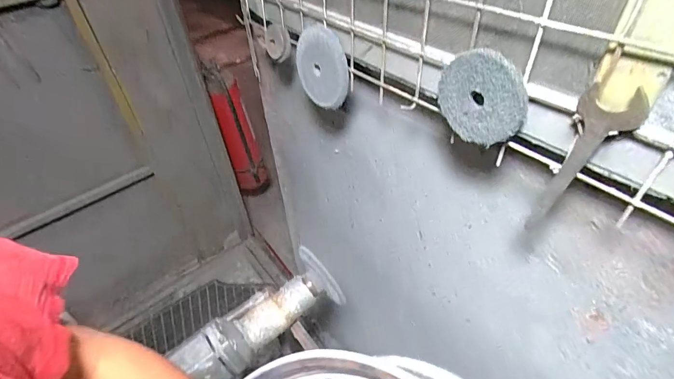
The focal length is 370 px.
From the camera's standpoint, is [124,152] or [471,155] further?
[124,152]

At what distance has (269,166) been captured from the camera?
74.02 inches

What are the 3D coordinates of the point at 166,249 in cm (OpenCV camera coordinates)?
(-69.8, 24.4, 151.7)

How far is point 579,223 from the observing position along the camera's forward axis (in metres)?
0.396

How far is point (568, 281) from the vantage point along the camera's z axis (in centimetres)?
44.3

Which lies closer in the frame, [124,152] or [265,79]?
[265,79]

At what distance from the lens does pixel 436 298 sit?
2.176ft

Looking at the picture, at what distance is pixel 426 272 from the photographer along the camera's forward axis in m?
0.663

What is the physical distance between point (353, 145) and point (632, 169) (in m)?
0.432

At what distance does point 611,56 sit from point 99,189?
130.4cm

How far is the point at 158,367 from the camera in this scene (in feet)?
1.180

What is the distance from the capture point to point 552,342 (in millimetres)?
503

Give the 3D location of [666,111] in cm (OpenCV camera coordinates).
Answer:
(23.1, -5.5, 26.2)

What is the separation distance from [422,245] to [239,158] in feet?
3.537

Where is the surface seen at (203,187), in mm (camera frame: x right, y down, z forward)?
(-510, -9, 1416)

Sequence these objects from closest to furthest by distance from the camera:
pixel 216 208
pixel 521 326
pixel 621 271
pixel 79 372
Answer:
1. pixel 79 372
2. pixel 621 271
3. pixel 521 326
4. pixel 216 208

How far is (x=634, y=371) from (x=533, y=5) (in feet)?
1.363

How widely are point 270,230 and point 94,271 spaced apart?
2.783 ft

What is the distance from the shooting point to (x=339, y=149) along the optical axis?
2.311ft

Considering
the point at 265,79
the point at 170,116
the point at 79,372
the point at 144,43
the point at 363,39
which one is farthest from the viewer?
the point at 170,116

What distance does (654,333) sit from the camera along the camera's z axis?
38.8 cm

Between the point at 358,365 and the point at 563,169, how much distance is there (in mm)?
289
